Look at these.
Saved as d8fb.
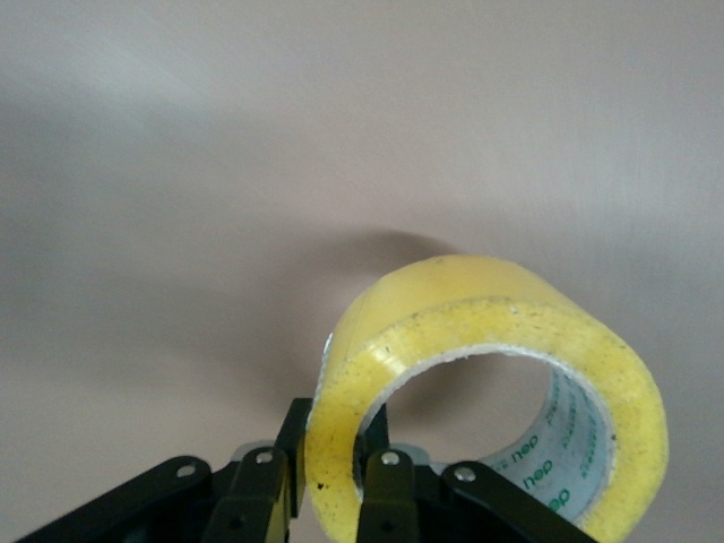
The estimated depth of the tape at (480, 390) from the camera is 23.3cm.
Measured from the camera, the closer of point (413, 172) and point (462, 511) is point (462, 511).
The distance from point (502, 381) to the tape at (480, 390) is 1.3cm.
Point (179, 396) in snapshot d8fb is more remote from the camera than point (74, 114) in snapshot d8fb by 3.5cm.
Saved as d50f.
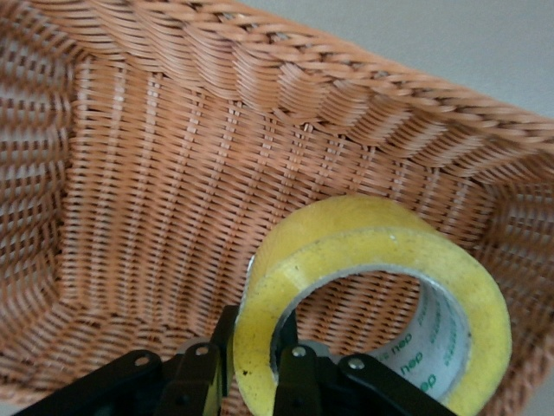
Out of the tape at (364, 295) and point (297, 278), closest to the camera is point (297, 278).
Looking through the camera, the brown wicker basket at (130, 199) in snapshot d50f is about 22.1cm away.
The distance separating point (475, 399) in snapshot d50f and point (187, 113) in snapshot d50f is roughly 20.4cm.
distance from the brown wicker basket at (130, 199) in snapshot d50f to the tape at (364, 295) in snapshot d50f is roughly 17.5cm
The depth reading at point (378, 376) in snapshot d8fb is 12.6cm.
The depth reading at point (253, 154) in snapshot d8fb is 20.4cm.
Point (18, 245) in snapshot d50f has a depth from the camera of 20.7cm.
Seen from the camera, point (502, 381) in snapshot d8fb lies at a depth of 23.2cm.
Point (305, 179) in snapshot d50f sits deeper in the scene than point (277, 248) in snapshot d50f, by 7.2cm.
